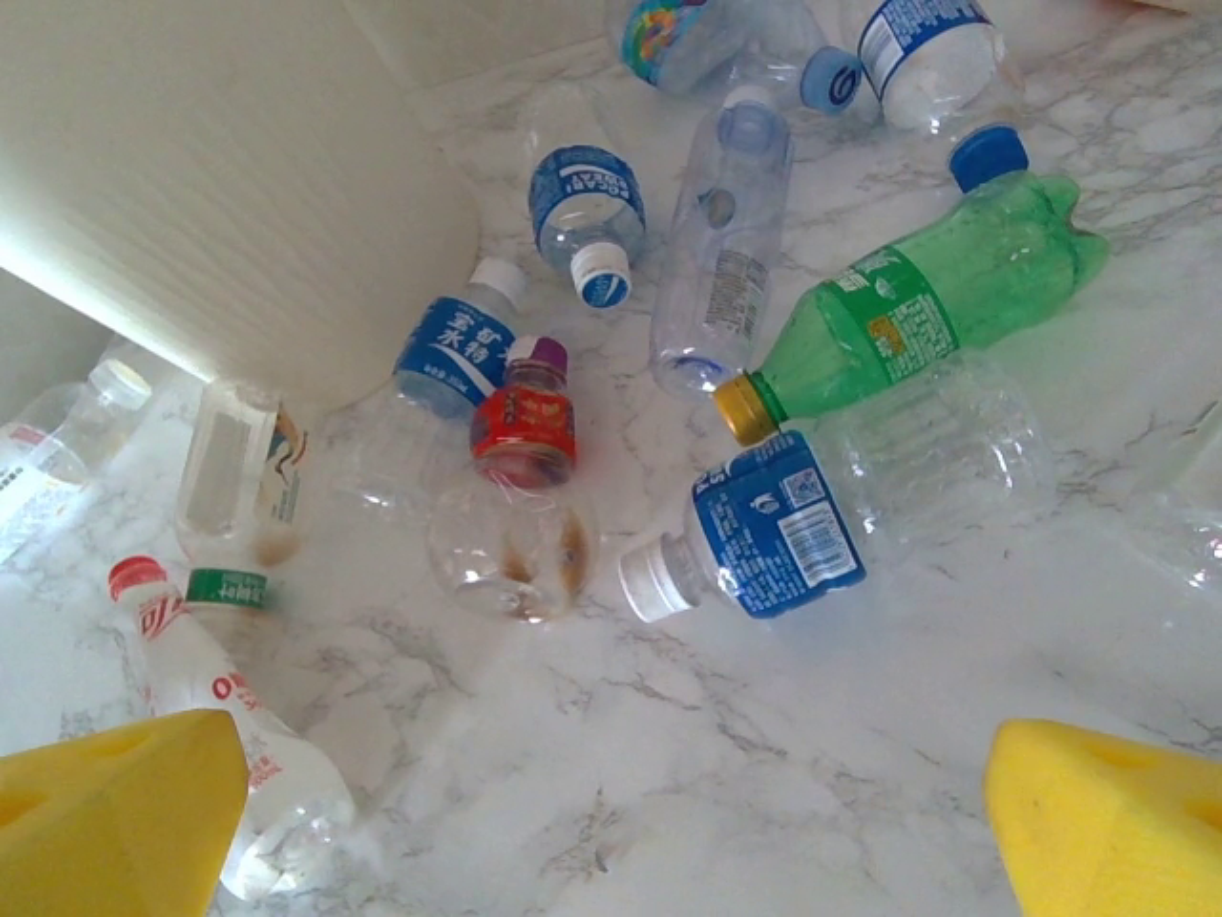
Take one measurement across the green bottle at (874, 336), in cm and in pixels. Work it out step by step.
Physical size ≈ 15.3 cm
Endpoints: (729, 426), (1071, 216)
Apparent size = sqrt((1071 - 729)^2 + (426 - 216)^2) = 401 px
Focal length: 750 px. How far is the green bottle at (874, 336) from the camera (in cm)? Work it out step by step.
Distance from the camera = focal length * physical size / apparent size = 750 * 15.3 / 401 = 28.6 cm
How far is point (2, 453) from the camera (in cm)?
53.9
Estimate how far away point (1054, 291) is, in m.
0.293
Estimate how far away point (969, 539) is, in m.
0.295
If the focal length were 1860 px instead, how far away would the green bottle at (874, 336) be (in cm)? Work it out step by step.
Distance from the camera = focal length * physical size / apparent size = 1860 * 15.3 / 401 = 71.0 cm
